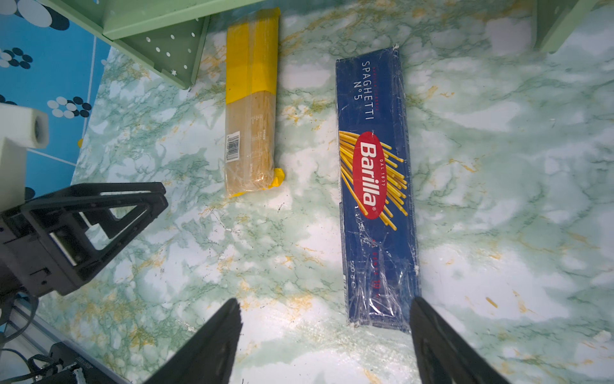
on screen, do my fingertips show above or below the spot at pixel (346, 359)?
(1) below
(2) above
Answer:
2
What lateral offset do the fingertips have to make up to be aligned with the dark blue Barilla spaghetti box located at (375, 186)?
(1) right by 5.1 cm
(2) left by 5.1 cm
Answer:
1
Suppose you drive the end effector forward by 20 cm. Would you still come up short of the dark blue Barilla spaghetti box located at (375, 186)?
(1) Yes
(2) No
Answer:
2
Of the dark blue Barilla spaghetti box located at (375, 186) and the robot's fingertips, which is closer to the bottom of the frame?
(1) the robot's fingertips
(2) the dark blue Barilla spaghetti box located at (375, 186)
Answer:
1
